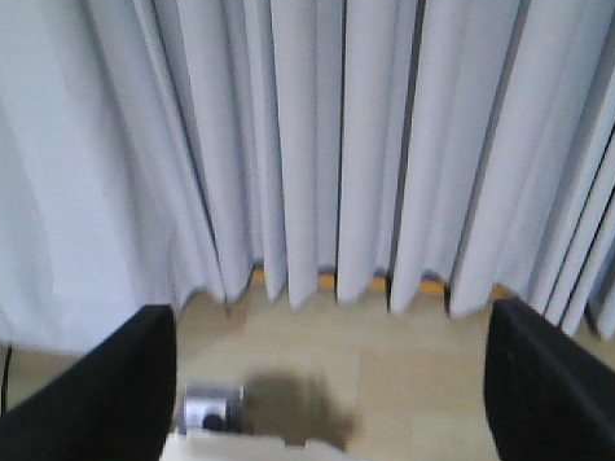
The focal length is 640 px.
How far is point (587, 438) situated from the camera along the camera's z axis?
0.080 meters

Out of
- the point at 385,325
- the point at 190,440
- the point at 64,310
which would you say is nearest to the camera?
the point at 190,440

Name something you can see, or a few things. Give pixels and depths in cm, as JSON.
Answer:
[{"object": "pale grey pleated curtain", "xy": [343, 93], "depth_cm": 97.7}]

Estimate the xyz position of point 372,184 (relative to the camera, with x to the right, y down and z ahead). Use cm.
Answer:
(11.4, -8.1, 111.4)

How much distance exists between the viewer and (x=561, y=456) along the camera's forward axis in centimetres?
8.9

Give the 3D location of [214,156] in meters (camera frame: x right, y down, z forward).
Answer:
(-0.156, -0.126, 1.078)

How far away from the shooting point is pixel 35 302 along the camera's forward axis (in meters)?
1.137

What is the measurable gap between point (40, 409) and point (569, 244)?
3.815ft

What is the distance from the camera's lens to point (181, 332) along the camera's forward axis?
137.0 cm

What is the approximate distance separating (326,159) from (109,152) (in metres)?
0.353

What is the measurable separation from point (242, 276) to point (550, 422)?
1256mm

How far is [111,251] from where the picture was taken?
1084mm

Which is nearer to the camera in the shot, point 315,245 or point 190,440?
point 190,440

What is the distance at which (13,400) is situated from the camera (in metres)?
1.275

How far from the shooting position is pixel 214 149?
41.99 inches

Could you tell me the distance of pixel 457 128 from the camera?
1.024 meters

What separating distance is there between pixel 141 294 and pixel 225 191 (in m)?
0.235

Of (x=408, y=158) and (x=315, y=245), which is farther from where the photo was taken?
(x=315, y=245)
